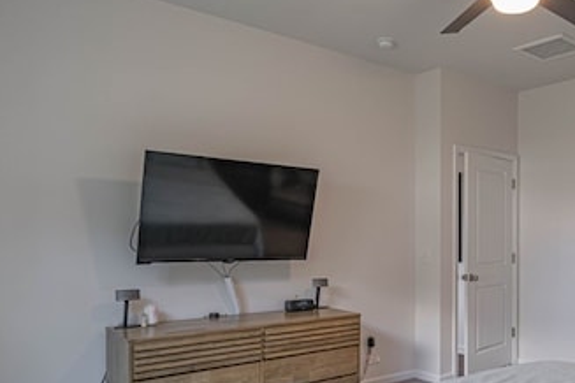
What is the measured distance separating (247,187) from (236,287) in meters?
0.75

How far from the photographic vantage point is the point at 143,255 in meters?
3.11

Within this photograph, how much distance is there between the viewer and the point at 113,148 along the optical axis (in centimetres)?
339

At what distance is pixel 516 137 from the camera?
16.0ft

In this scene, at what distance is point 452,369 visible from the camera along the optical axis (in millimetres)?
4189

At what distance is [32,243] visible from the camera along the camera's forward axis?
3136 millimetres

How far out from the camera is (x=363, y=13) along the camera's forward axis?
3490 mm

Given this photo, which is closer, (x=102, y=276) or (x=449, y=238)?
(x=102, y=276)

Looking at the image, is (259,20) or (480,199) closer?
(259,20)

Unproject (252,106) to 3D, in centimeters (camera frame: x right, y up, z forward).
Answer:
(-21, 60, 387)

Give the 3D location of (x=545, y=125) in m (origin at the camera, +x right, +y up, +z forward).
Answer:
(2.54, 0.66, 4.66)

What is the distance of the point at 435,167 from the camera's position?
436cm

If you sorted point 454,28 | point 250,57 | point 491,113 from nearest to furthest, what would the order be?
point 454,28, point 250,57, point 491,113

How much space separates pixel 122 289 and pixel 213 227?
652 mm

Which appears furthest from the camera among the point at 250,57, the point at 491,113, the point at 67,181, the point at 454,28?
the point at 491,113

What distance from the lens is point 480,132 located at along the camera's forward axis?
4594 mm

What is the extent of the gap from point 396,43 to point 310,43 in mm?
666

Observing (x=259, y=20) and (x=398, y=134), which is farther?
(x=398, y=134)

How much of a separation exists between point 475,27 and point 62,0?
2.59 meters

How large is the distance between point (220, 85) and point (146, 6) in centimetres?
62

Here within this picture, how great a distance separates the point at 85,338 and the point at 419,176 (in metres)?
2.88

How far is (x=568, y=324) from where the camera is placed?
4.27 meters

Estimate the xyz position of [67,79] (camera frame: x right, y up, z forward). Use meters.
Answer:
(-1.20, 0.62, 3.31)
